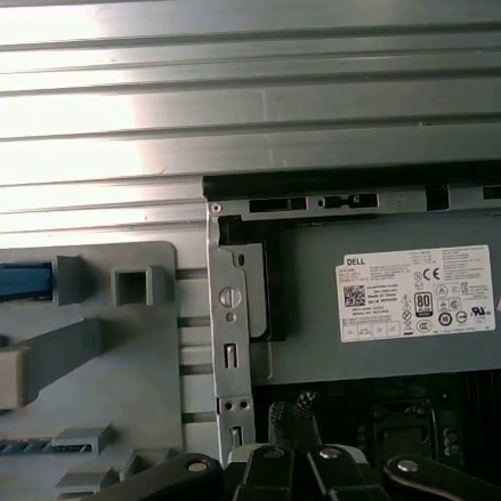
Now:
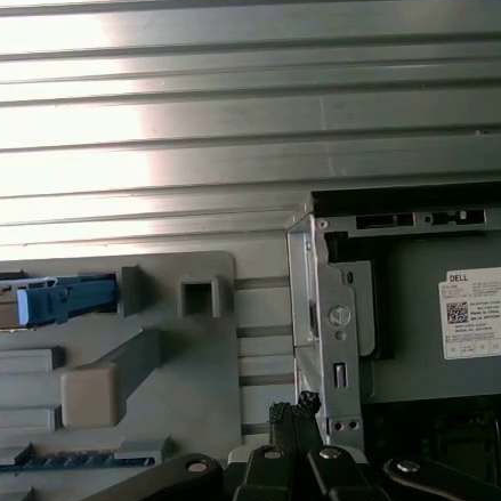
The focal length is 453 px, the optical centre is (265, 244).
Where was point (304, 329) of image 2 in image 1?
hidden
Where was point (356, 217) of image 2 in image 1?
[249, 201]
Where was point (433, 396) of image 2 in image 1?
[329, 378]
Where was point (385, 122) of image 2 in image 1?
[326, 114]
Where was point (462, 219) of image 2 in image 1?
[356, 203]
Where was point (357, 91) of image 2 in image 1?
[299, 83]
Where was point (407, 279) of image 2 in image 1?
[304, 262]
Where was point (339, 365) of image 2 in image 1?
[230, 346]
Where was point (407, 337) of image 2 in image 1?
[304, 319]
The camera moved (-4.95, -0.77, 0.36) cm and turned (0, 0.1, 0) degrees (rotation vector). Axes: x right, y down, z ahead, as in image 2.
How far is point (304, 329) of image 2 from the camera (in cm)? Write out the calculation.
In image 1: hidden, so can't triangulate
Estimated depth ≈ 35.9 cm
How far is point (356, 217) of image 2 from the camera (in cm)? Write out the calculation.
In image 1: (249, 201)
Lens distortion: small
Corrected for the turn = (249, 201) rotated by (0, -0.1, 0) degrees = (248, 201)
Shift in x = 248 − 356 = -108 px
Pixels from centre = 248 − 265 = -17 px
Depth = (focal length × move right − pixels from centre × move ahead) / shift = (453 × (-4.95) − (-17) × 0.36) / (-108) = (-2242.35 − (-6.12)) / (-108) = -2236.23 / (-108) = 20.7 cm
